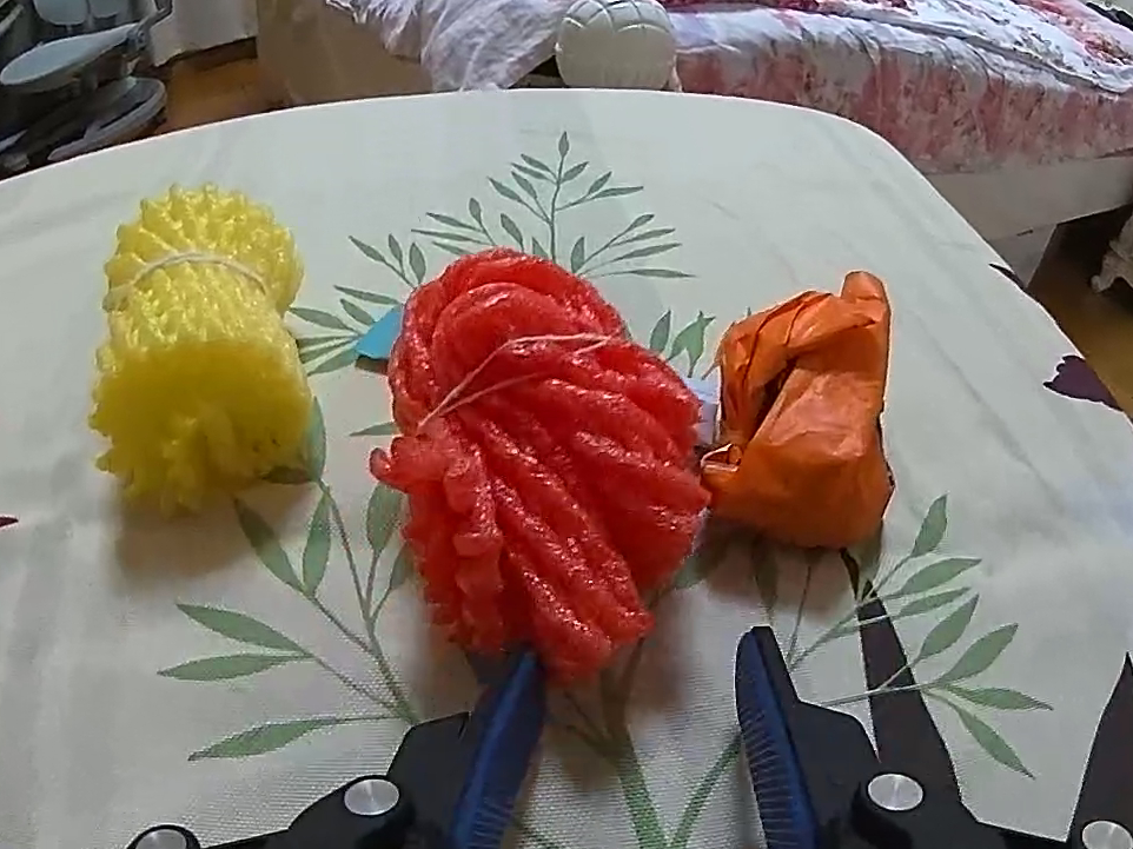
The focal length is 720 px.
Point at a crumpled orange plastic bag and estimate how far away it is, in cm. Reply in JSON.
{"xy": [806, 420], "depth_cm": 13.9}
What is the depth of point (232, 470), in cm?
13.8
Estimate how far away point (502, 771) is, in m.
0.09
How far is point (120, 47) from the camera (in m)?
1.38
